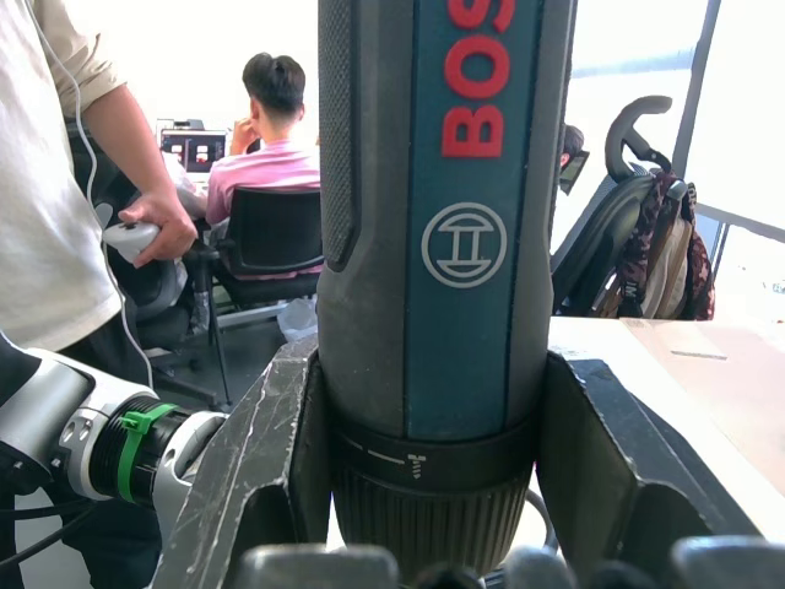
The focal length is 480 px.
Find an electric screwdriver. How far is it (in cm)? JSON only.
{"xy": [439, 134], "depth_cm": 6.0}
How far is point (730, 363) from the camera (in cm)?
53.9
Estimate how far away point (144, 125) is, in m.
0.685
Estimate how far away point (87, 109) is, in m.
0.647
